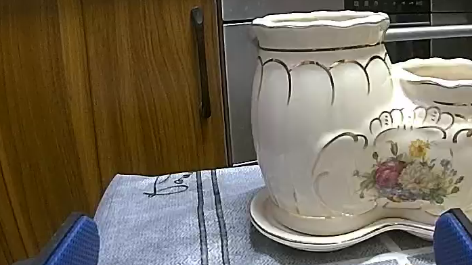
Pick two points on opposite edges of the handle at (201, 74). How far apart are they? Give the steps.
Physical size ~ 15.4 cm
Opposite edges: (196, 7), (205, 119)
Apparent size = sqrt((205 - 196)**2 + (119 - 7)**2) = 112 px
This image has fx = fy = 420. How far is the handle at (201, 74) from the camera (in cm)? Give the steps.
Distance = focal length * physical size / apparent size = 420 * 15.4 / 112 = 57.8 cm
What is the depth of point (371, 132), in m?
0.228
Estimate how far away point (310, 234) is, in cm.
25.7
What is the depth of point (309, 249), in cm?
25.1
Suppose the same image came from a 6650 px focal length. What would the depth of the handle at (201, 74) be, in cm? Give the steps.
Distance = focal length * physical size / apparent size = 6650 * 15.4 / 112 = 914.4 cm
